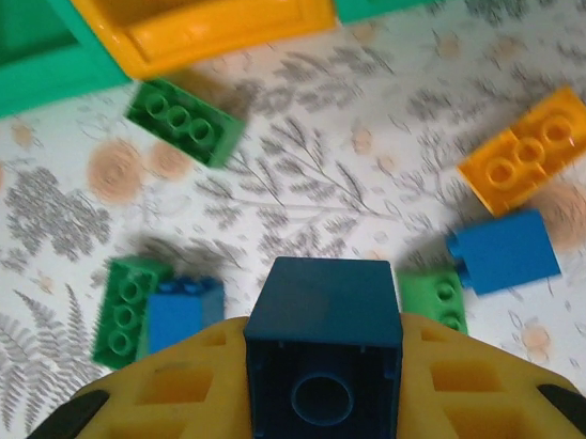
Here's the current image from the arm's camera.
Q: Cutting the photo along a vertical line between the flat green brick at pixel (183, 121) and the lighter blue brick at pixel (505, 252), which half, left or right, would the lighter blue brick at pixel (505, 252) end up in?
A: Right
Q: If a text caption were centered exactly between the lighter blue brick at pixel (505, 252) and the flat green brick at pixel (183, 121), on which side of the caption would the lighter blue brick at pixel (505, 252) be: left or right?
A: Right
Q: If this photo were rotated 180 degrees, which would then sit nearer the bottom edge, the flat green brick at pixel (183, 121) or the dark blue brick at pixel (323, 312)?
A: The flat green brick
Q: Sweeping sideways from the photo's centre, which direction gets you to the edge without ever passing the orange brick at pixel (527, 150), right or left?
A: Left
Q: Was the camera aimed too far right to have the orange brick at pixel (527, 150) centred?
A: No
